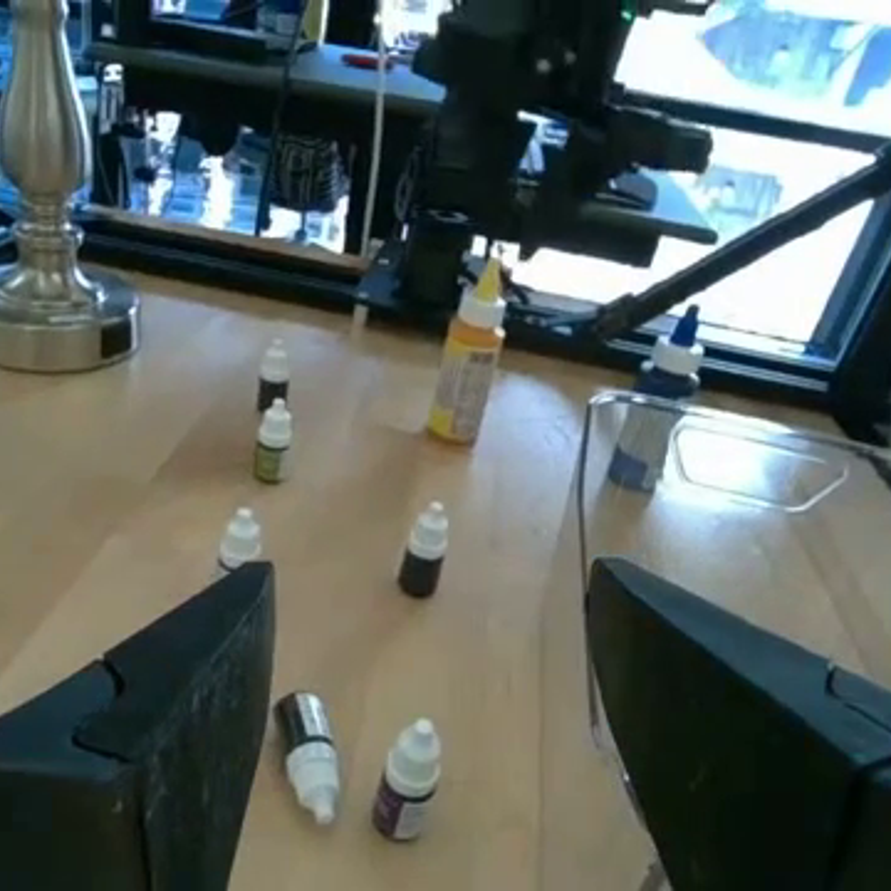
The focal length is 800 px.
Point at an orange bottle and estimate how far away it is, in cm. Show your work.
Location: (473, 342)
Endpoints: (450, 438), (495, 258)
Apparent size = sqrt((495 - 450)^2 + (438 - 258)^2) = 186 px
True size ≈ 11.8 cm
Depth = focal length * true size / apparent size = 800 * 11.8 / 186 = 50.8 cm
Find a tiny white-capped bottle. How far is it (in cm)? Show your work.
Location: (271, 469)
Endpoints: (269, 481), (276, 400)
Apparent size = sqrt((276 - 269)^2 + (481 - 400)^2) = 81 px
True size ≈ 4.7 cm
Depth = focal length * true size / apparent size = 800 * 4.7 / 81 = 46.4 cm
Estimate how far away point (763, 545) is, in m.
0.477
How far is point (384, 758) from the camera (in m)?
0.303
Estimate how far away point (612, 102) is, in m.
0.422
